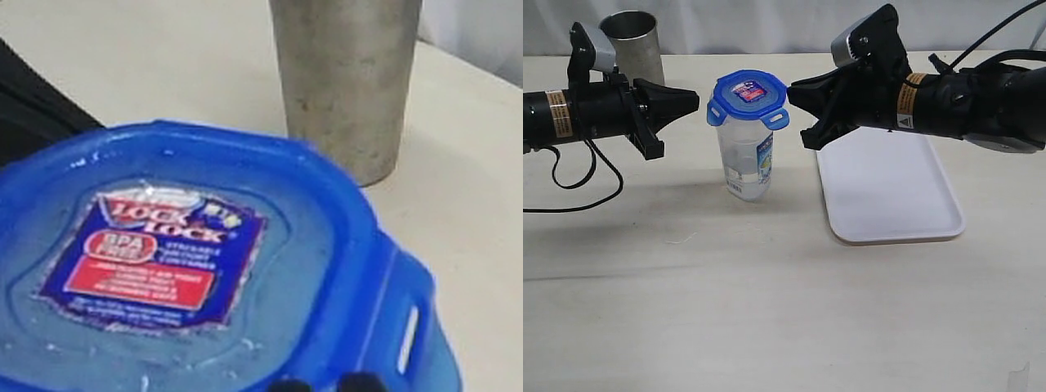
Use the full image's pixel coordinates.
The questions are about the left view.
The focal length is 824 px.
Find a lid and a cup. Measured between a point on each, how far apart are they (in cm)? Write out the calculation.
Lid: pixel (150, 280), depth ~ 15.2 cm
Cup: pixel (342, 17), depth ~ 39.5 cm
Difference across the image ~ 12.5 cm
Depth difference = 39.5 - 15.2 = 24.3 cm
Distance = sqrt(difference across the image**2 + depth difference**2) = sqrt(12.5**2 + 24.3**2) = 27.3 cm
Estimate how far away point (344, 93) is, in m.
0.427
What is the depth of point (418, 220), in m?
0.453
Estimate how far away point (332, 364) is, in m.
0.139
